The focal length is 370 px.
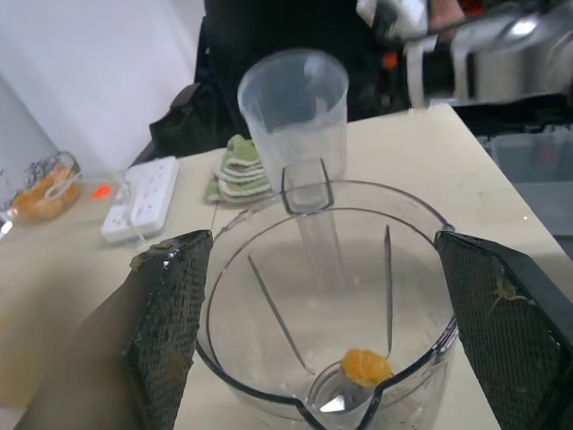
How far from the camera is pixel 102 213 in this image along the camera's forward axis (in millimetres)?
615

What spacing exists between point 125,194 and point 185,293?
0.560 meters

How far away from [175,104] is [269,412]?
1.076 metres

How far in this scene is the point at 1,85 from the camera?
0.846 meters

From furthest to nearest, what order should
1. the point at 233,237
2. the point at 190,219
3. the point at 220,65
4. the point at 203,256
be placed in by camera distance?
the point at 220,65, the point at 190,219, the point at 233,237, the point at 203,256

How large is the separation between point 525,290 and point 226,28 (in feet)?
2.790

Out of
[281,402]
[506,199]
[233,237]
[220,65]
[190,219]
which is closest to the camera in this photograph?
[281,402]

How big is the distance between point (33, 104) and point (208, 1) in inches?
20.26

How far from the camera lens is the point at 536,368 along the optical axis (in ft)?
0.199

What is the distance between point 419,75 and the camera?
0.975 feet

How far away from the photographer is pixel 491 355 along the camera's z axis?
7.4 cm

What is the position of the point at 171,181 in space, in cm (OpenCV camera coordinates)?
(-18.6, -5.5, 61.2)

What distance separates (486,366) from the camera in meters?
0.075

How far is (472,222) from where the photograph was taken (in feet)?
1.346

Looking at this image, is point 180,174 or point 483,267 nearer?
point 483,267

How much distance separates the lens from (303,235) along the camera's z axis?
24.0 cm

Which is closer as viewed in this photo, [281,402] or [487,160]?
[281,402]

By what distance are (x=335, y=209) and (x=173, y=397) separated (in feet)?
0.557

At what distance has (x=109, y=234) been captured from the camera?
52.6 centimetres

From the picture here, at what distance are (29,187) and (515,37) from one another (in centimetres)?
74.9

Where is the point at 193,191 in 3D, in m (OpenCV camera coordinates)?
(-0.147, -0.037, 0.598)

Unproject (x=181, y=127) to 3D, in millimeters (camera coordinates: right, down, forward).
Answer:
(-293, -246, 1051)
